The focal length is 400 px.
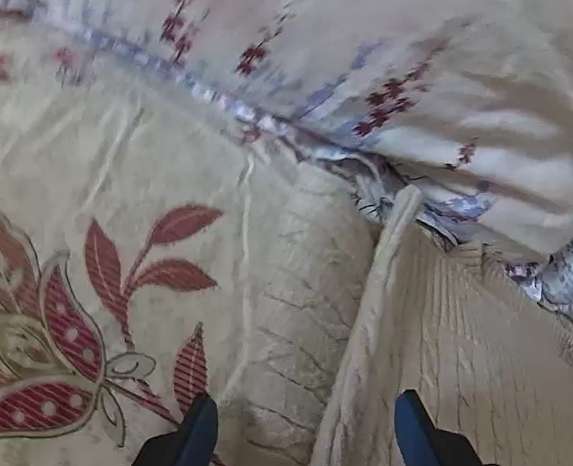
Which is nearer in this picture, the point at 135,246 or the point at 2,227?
the point at 2,227

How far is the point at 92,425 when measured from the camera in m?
0.094

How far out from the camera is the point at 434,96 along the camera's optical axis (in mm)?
173

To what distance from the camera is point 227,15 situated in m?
0.150

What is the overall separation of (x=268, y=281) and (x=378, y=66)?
10.5 cm

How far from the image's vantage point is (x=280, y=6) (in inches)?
5.72

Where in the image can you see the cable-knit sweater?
(439,373)

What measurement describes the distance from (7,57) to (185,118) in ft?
0.328

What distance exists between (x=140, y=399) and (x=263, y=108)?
5.92 inches

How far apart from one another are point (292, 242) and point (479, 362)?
12.9cm

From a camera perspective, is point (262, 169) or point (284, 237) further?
point (262, 169)

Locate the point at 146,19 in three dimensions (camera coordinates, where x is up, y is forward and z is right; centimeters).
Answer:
(9.9, 15.3, -6.3)

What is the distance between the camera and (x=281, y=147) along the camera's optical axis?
0.690 ft

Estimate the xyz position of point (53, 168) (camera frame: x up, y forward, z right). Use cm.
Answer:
(2.8, 13.2, -8.8)

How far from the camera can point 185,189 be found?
162 mm

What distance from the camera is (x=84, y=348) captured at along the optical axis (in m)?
0.105

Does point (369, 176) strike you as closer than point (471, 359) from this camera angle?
No

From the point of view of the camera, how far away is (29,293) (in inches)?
4.11
